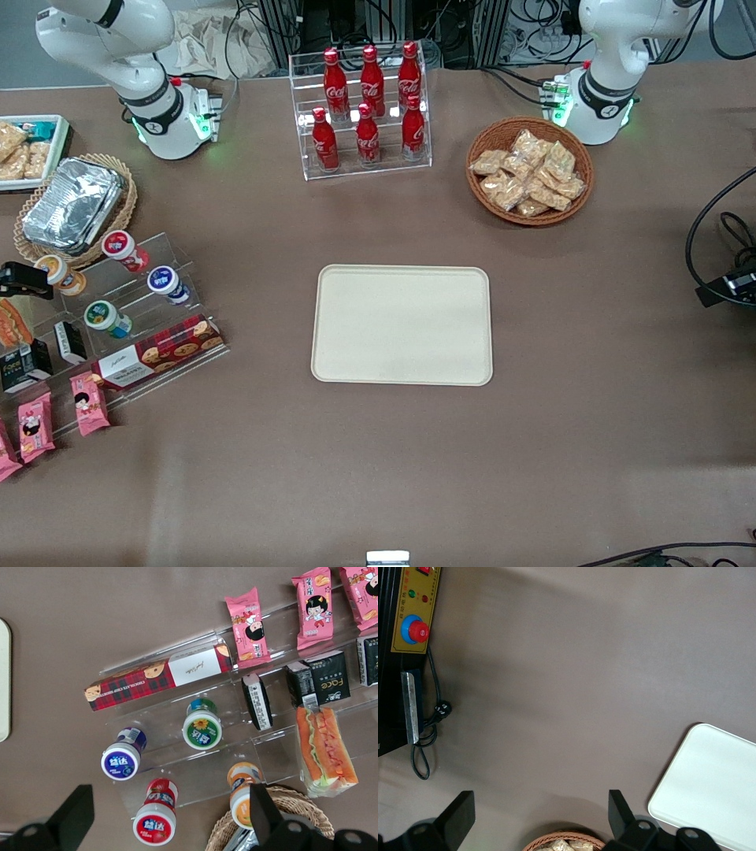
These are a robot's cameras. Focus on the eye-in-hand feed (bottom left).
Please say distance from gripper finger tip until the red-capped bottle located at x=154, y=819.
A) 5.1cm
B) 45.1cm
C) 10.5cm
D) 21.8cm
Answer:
D
